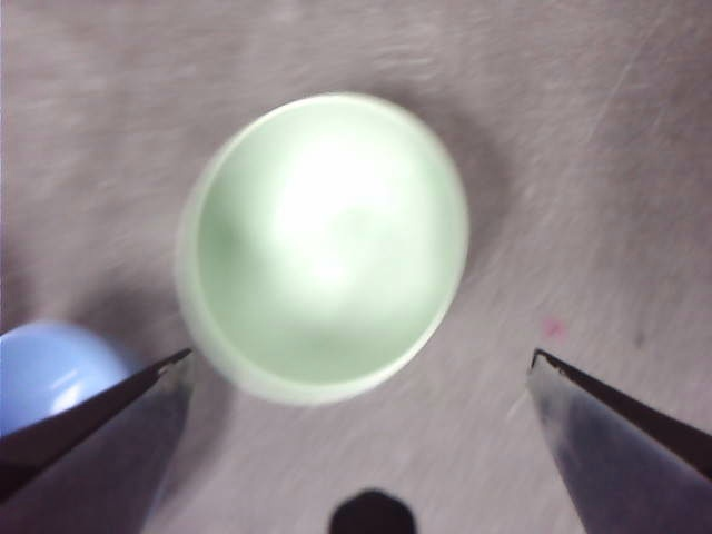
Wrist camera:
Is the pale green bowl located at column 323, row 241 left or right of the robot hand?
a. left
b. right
a.
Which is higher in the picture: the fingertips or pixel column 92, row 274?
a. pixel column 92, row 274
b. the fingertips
a.
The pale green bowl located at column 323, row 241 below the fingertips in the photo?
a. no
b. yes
a.
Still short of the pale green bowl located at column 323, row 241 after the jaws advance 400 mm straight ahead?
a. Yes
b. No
b.
